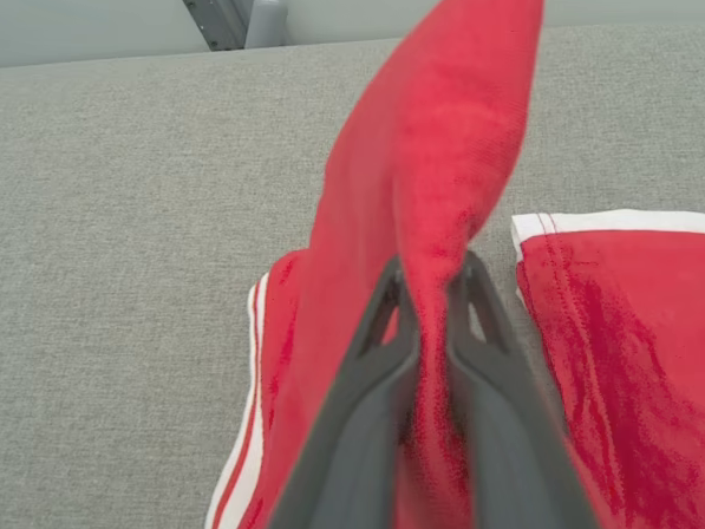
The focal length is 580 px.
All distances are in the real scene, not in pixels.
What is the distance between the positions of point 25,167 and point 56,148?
0.02 m

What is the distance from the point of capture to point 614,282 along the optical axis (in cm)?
23.7

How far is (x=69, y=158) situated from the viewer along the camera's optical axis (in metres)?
0.37

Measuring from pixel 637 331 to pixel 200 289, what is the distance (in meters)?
0.21

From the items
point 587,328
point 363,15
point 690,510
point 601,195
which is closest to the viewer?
point 690,510

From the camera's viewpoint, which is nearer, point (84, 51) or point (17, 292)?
point (17, 292)

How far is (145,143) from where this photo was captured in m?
0.36

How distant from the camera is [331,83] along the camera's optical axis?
36.4 cm

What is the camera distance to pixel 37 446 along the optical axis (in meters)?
0.29

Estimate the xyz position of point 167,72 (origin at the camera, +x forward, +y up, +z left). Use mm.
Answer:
(398, 130, 125)

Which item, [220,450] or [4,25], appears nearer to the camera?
[220,450]

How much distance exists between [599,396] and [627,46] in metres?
0.24

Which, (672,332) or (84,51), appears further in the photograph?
(84,51)

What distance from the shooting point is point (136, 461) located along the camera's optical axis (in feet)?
0.91

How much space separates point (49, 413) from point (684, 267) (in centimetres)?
29.8

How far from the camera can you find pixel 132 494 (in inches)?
10.75

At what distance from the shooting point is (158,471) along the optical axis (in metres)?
0.27

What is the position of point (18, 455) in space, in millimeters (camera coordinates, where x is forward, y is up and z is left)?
(290, -88, 154)

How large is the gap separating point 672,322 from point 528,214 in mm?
79

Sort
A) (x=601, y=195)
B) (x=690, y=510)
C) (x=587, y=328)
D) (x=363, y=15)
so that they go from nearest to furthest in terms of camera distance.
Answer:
1. (x=690, y=510)
2. (x=587, y=328)
3. (x=601, y=195)
4. (x=363, y=15)

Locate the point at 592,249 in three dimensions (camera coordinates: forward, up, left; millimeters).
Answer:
(248, 6, -105)

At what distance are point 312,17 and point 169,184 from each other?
0.43 metres

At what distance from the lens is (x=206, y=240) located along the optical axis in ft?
1.05
